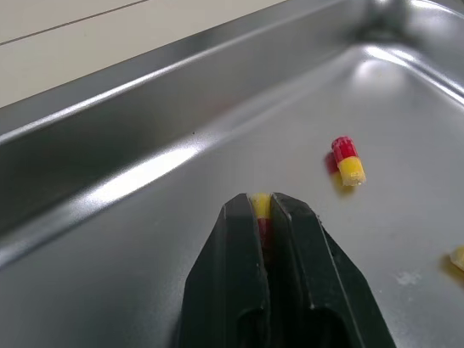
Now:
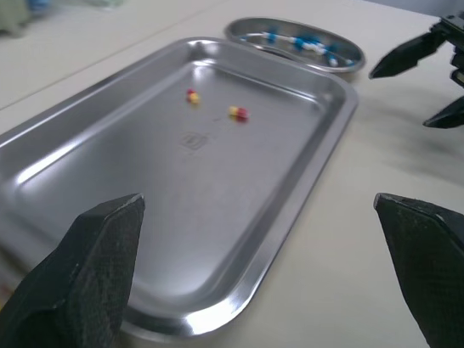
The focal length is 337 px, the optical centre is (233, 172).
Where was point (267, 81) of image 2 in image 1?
out of view
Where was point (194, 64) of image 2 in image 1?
[364, 53]
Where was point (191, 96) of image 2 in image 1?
[346, 165]
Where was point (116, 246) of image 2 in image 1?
on the gripper
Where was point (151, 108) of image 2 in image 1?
[230, 170]
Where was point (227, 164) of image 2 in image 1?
out of view
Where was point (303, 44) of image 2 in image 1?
out of view
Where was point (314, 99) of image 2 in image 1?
out of view
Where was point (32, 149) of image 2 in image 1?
out of view
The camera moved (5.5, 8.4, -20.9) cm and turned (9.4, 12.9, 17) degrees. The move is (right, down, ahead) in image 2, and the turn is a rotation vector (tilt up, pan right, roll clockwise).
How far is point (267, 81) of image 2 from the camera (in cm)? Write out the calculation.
Match in image 1: out of view, so can't triangulate
Depth ≈ 37.1 cm
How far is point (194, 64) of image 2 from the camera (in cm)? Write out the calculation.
Match in image 1: (364, 53)
Lens distortion: small
Corrected for the turn = (364, 53) rotated by (-9.4, -12.9, -17) degrees = (251, 97)
Shift in x = 251 − 194 = 57 px
Pixels from centre = 251 − 233 = 18 px
Depth = (focal length × move right − pixels from centre × move ahead) / shift = (337 × 5.5 − 18 × (-20.9)) / 57 = (1853.5 − (-376.2)) / 57 = 2229.7 / 57 = 39.1 cm
